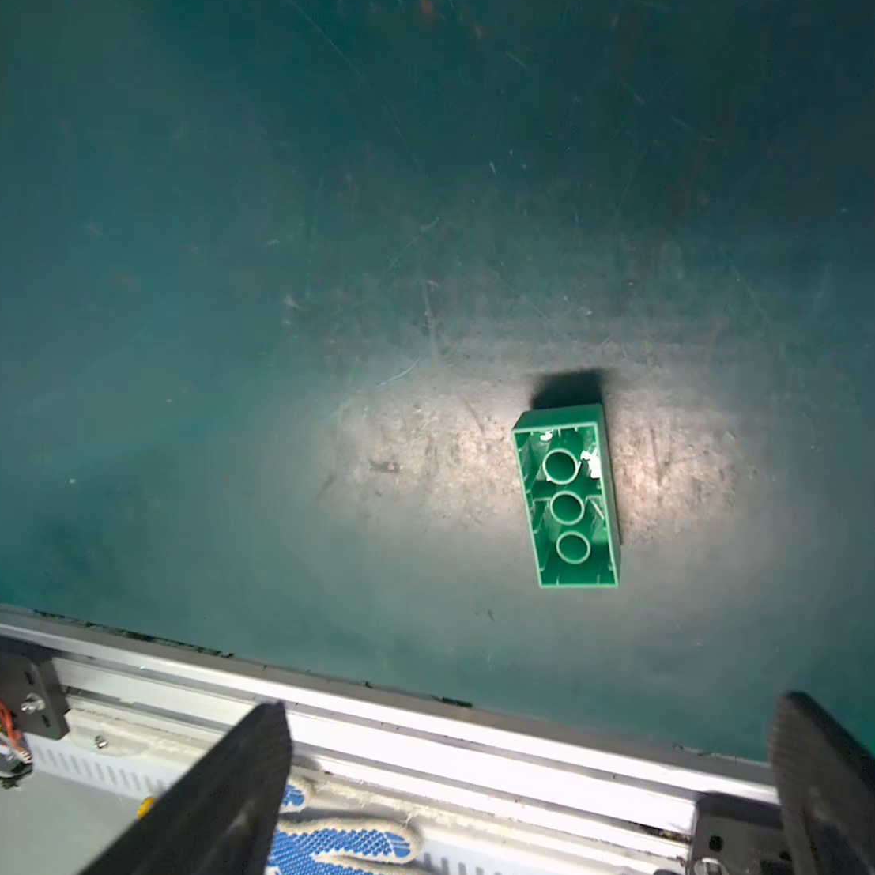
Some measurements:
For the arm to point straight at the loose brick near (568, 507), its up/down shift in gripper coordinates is 0.03 m down.
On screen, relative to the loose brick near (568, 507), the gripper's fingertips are lower.
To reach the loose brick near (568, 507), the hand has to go right.
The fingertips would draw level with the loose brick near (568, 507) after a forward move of 0.10 m.
